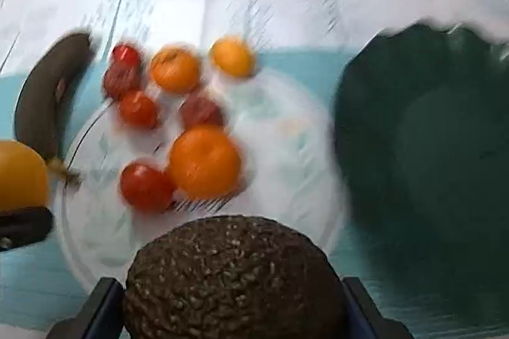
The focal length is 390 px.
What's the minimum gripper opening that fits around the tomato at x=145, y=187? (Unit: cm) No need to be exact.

About 4 centimeters.

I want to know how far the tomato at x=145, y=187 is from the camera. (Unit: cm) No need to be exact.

Looks like 23 centimeters.

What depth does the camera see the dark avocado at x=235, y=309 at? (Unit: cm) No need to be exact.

9 centimeters or so.

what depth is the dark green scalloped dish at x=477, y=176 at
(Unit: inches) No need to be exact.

About 9 inches.

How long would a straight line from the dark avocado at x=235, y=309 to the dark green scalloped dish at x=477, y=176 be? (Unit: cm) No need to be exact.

Roughly 22 centimeters in a straight line.

